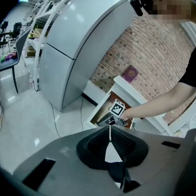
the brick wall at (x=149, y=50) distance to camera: 18.6in.
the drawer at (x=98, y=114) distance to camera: 17.6in.
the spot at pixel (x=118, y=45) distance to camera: 24.2in.
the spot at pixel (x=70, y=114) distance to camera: 31.0in.
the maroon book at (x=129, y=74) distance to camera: 27.4in.
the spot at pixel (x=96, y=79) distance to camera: 38.0in.
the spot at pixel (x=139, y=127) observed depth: 29.9in.
